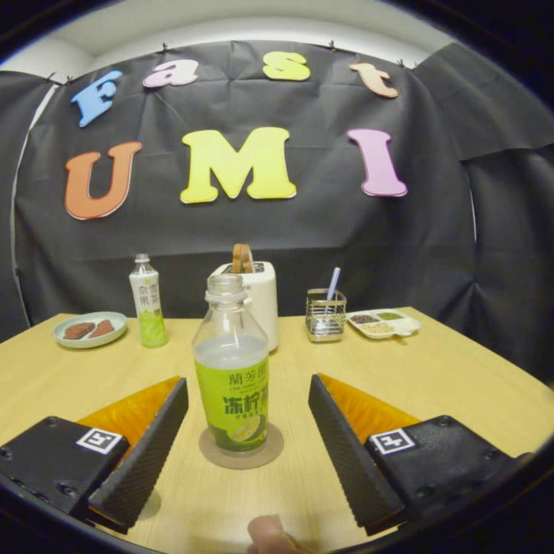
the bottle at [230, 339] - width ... 5.7 centimeters
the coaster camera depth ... 20.1 centimeters
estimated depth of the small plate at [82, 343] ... 43.1 centimeters
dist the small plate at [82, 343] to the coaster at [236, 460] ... 42.6 centimeters
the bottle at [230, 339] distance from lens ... 18.5 centimeters
